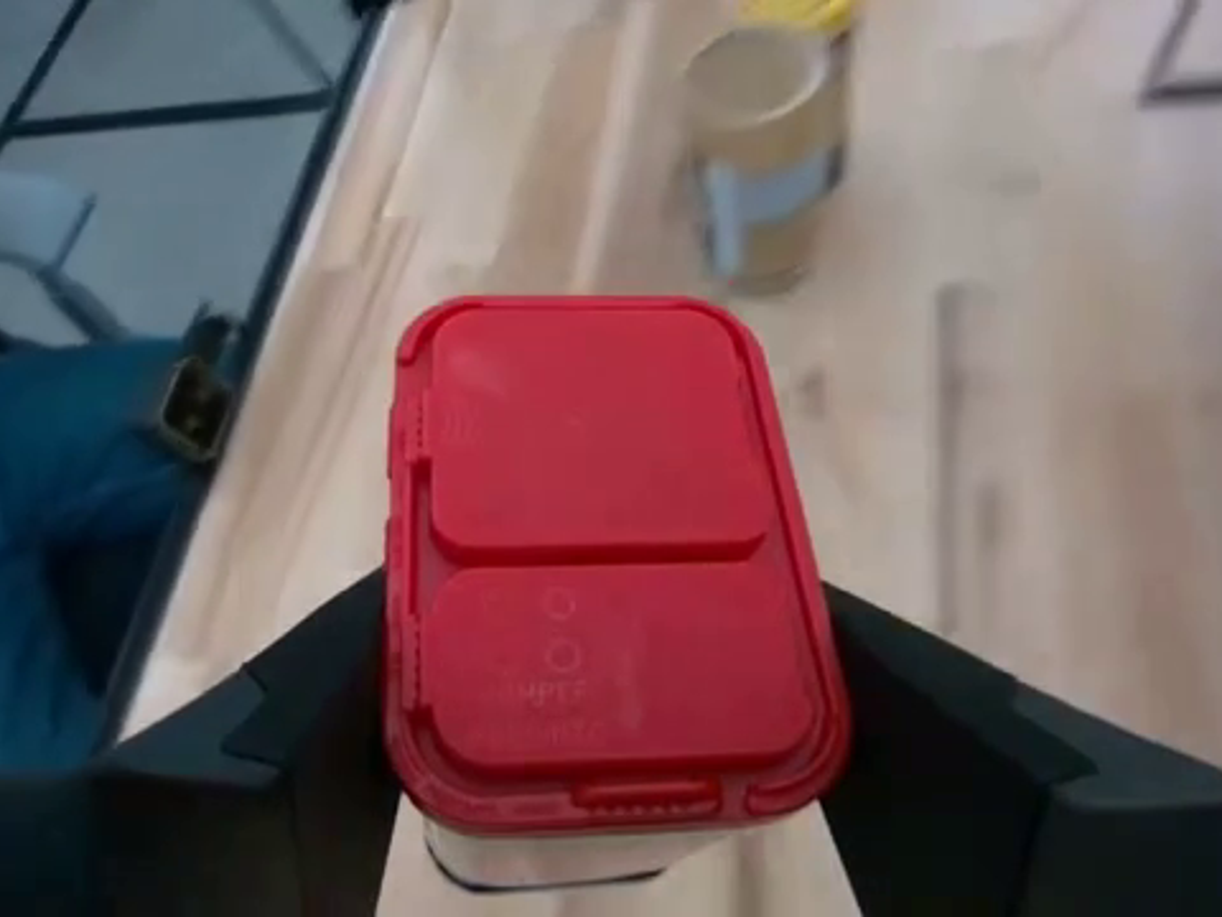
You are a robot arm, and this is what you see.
The red square tin: how wide? Answer in a sentence.
It measures about 0.046 meters.
Length of the straight line joining the lid at (x=808, y=668) and the red square tin at (x=599, y=574)? Tell me briefly.
roughly 0.023 meters
